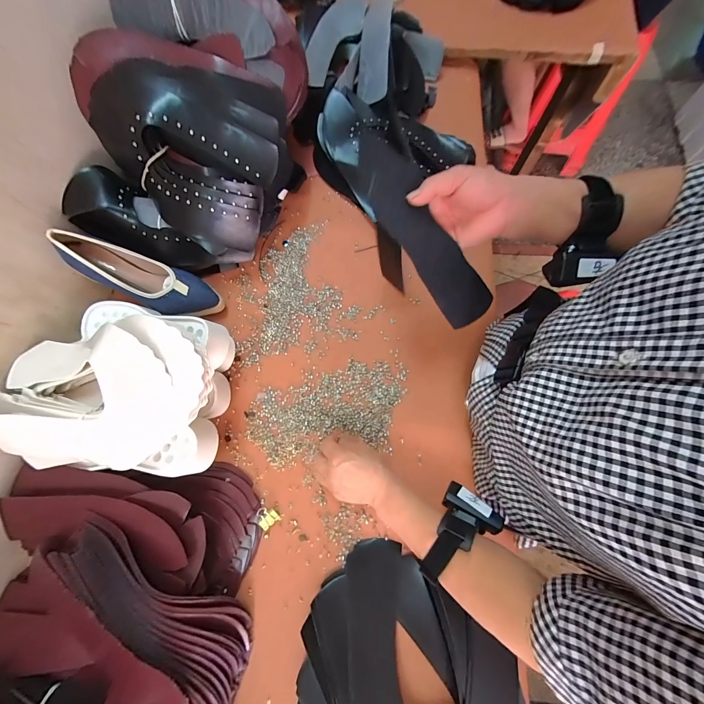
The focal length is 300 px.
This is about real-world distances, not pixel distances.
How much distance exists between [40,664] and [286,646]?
286 millimetres

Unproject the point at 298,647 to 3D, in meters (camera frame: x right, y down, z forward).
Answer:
(-0.069, 0.380, 0.384)

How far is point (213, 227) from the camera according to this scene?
46.7cm

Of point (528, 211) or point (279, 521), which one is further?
point (279, 521)

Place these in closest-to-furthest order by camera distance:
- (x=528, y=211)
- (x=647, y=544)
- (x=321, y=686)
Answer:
(x=647, y=544)
(x=528, y=211)
(x=321, y=686)

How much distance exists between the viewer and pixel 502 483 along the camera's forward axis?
332mm

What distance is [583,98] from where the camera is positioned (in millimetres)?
791

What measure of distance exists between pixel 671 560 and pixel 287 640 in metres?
0.43

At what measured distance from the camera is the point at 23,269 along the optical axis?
0.42 metres

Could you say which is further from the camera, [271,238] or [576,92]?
[576,92]

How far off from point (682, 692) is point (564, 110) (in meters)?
1.16

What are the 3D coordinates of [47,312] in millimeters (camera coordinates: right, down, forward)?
(-457, -59, 448)

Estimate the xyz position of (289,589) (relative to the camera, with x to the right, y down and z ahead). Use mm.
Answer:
(-85, 323, 407)

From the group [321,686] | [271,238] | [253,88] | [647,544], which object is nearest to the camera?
[647,544]

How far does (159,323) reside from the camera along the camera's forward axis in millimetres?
358

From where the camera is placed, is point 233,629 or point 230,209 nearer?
point 233,629

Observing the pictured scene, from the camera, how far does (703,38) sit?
4.503ft

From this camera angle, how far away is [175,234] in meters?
0.49

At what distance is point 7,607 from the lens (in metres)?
0.38

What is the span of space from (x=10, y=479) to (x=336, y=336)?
0.49 metres

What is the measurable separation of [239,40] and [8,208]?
404 millimetres

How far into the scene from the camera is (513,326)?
15.33 inches

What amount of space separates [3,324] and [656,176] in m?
0.77
